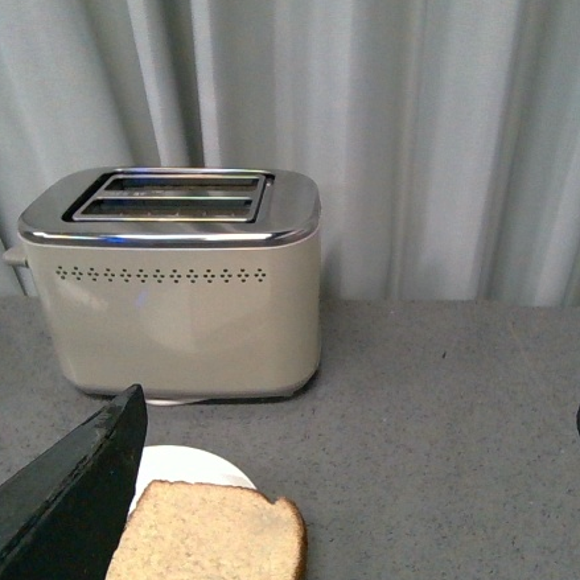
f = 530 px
Quick one: fingertip distance to the plate @ x=171, y=463? A rough figure will do. Use a full sentence.
=> The plate @ x=171, y=463 is located 36 cm from the end effector's fingertips.
